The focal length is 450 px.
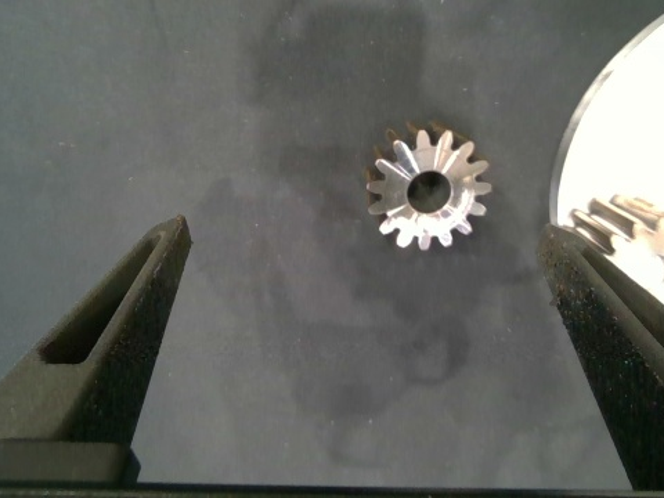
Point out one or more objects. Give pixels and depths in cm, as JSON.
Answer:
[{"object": "mat", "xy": [90, 111], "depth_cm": 16.3}, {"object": "small gear", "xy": [429, 190], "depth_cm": 15.7}, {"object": "disc", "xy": [603, 152], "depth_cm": 16.6}]

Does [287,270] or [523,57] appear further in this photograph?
[287,270]

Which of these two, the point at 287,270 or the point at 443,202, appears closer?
the point at 443,202

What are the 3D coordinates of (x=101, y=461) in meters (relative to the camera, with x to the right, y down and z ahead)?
(-0.031, 0.029, 0.060)

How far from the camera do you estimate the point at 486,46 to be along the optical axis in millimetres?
157

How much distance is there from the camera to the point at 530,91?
163 millimetres

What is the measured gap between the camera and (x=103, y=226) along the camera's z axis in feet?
0.592

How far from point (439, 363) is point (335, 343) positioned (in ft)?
0.164

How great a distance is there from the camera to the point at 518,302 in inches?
7.81

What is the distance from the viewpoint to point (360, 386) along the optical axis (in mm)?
216

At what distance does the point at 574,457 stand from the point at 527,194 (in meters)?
0.152

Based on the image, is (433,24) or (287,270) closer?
(433,24)

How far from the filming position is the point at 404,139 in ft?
0.554

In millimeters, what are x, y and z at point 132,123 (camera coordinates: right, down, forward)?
(-74, -47, 165)

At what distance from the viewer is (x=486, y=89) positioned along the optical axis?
162mm

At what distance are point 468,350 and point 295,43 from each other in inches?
5.92

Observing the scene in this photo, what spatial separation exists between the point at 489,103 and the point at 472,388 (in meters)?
0.132

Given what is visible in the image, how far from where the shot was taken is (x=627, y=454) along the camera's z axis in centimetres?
8.7
